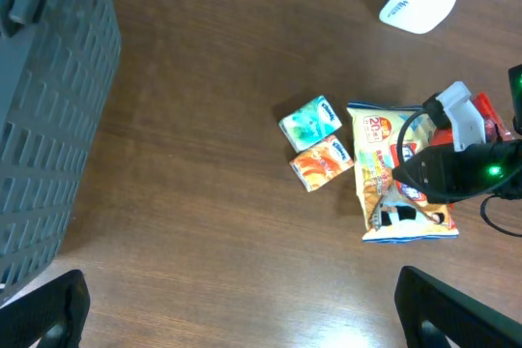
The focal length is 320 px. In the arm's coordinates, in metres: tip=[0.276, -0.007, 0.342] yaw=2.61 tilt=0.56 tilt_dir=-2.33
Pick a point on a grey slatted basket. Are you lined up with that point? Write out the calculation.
Grey slatted basket: pixel (6, 211)
Where the gripper would land: (209, 219)
Error right in the image ≈ -0.153 m
Error up in the image ≈ 0.017 m
Image right, in the arm's axes = (cos(yaw), sin(yaw)) = (cos(2.61), sin(2.61)) = (-0.862, 0.507)
Image up, in the arm's axes = (-sin(yaw), cos(yaw)) = (-0.507, -0.862)
Move = error right × image right + error up × image up = -0.153 × (-0.862, 0.507) + 0.017 × (-0.507, -0.862) = (0.123, -0.092) m
New position = tip + move = (0.276, -0.007) + (0.123, -0.092) = (0.399, -0.099) m
Length of the move = √(0.123² + (-0.092)²) = 0.154 m
Lined up (within 0.02 m)? 0.154 ≥ 0.02, so no
